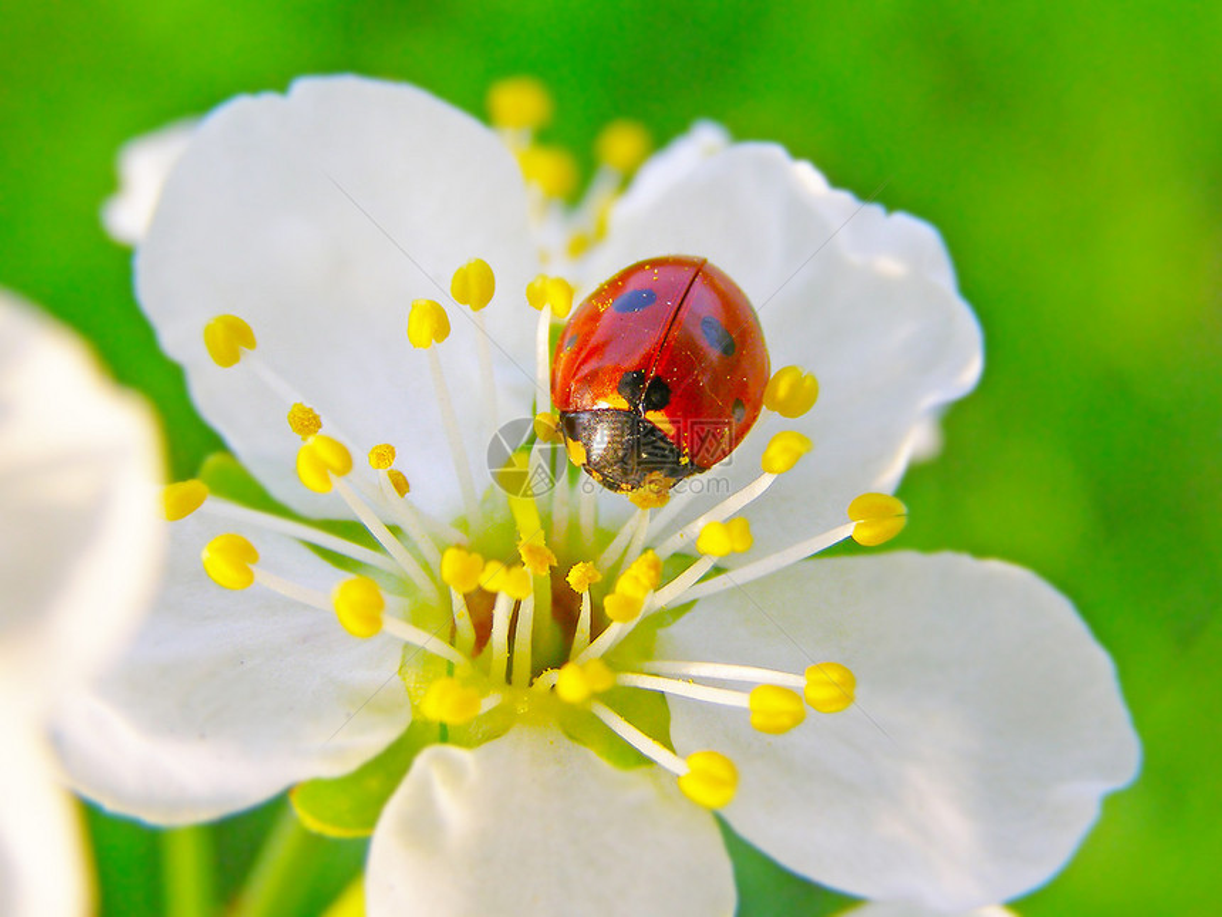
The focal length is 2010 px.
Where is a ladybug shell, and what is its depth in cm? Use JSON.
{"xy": [665, 360], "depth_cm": 5.0}
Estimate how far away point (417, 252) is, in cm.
5.6
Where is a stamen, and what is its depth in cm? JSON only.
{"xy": [425, 337], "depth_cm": 5.3}
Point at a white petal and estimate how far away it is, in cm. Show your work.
Pixel: (918, 724)
Opposite edges: (658, 651), (1131, 775)
Size in pixels = sqrt((1131 - 658)**2 + (775 - 651)**2) = 489 px
Physical size ~ 1.2 cm
Depth = focal length * physical size / size in pixels = 2010 * 1.2 / 489 = 4.9 cm
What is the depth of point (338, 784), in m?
0.049
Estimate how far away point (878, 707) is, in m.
0.051
